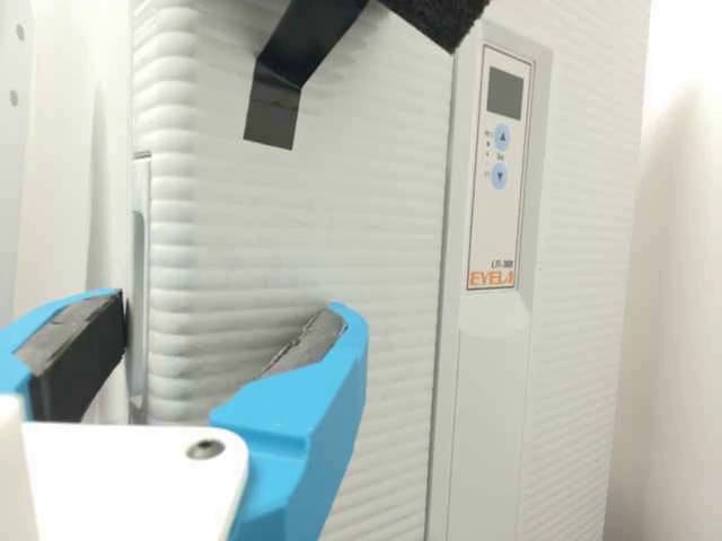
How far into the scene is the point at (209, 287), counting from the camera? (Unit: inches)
4.4
